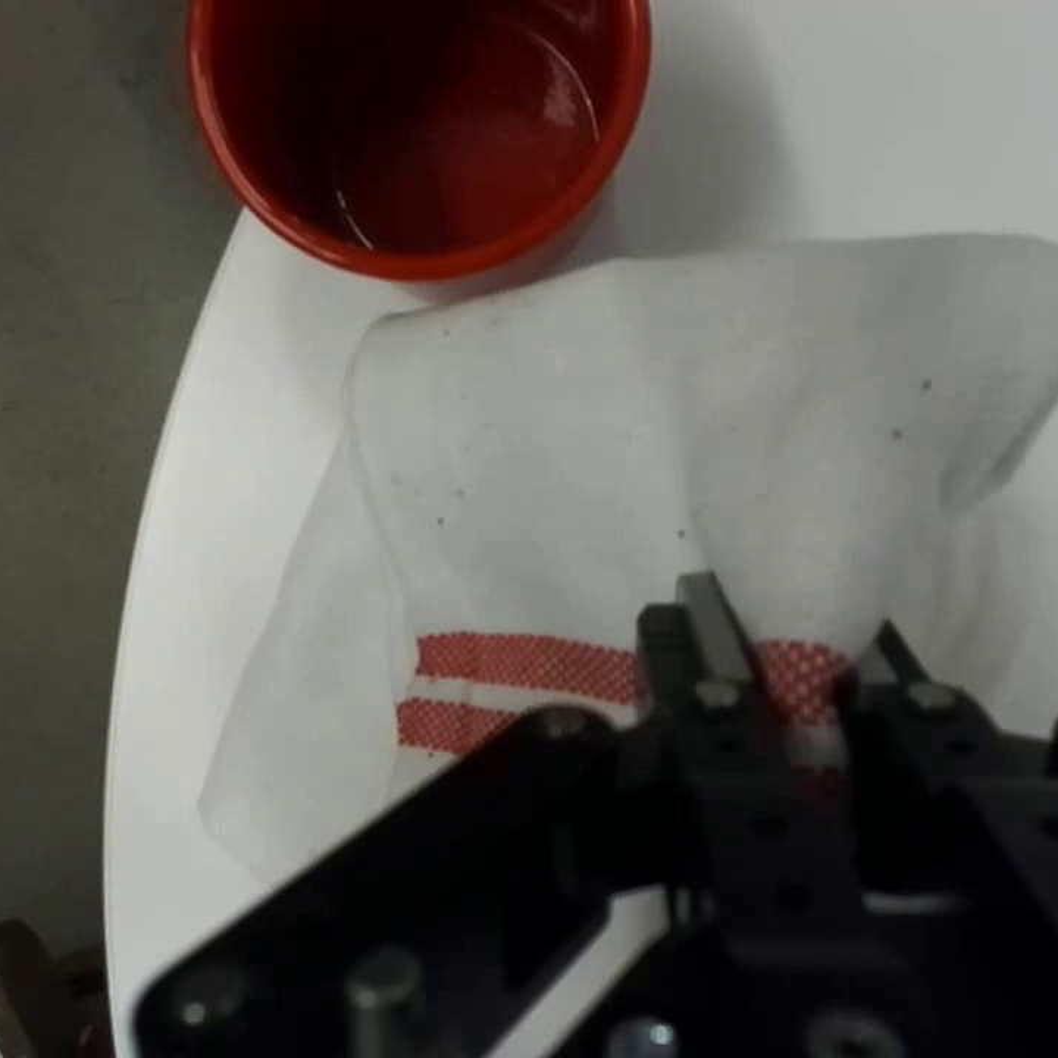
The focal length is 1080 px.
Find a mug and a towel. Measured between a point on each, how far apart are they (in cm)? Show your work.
Mug: at (437, 132), depth ~ 29.1 cm
Towel: at (556, 457), depth ~ 18.1 cm
Difference in the image plane ~ 10.0 cm
Depth difference = 29.1 - 18.1 = 11.0 cm
Straight-line distance = sqrt(difference in the image plane**2 + depth difference**2) = sqrt(10.0**2 + 11.0**2) = 14.9 cm
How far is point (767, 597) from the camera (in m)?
0.15
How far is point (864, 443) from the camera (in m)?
0.16
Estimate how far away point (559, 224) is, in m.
0.22
